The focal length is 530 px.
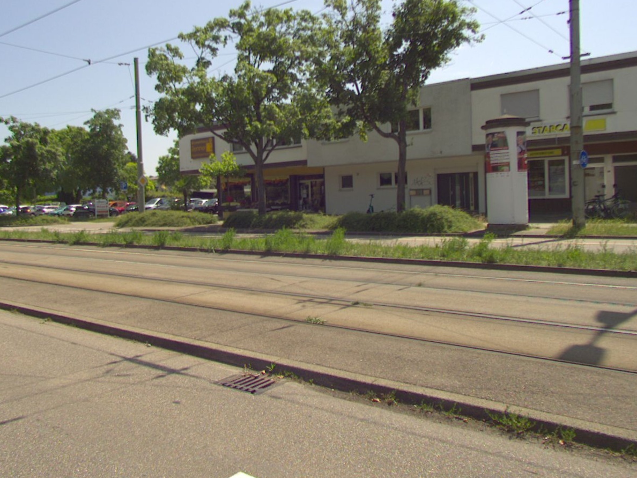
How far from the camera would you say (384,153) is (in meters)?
30.7

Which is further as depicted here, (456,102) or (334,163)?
(334,163)

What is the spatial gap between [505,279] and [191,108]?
20.8 meters

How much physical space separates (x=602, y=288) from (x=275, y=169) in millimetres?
28226

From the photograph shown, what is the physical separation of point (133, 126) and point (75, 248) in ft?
54.4

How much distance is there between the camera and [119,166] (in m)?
46.9

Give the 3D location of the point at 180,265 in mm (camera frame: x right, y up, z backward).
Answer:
(-3303, -624, -12508)

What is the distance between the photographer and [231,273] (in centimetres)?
1106

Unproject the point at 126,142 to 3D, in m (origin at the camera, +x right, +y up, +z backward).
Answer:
(-17.60, 8.57, -47.04)

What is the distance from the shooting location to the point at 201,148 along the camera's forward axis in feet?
126

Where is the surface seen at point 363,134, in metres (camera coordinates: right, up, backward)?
(2.34, 5.43, -28.96)

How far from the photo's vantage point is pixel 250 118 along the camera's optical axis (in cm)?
2967

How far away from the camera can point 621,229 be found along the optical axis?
753 inches

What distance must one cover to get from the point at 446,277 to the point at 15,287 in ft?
26.1

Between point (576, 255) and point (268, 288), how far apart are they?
18.9 feet

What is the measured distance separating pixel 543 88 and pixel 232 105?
14672 mm

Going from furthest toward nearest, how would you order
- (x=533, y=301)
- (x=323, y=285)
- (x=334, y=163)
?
(x=334, y=163) → (x=323, y=285) → (x=533, y=301)

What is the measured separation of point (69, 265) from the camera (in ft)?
42.3

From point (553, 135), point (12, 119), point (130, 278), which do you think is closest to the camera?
point (130, 278)

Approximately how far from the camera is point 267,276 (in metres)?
10.6

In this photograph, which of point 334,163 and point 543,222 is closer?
point 543,222

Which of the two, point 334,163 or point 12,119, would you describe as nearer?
point 334,163

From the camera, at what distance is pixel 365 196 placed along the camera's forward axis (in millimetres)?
33780
